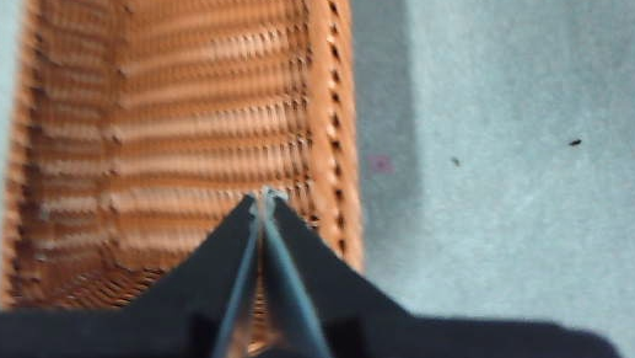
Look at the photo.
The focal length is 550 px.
- Relative to my fingertips, how far to the side is the wicker basket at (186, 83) (millimeters)?
- left: 48 millimetres
- What's the depth to the wicker basket (millimeters)?
- around 328 millimetres
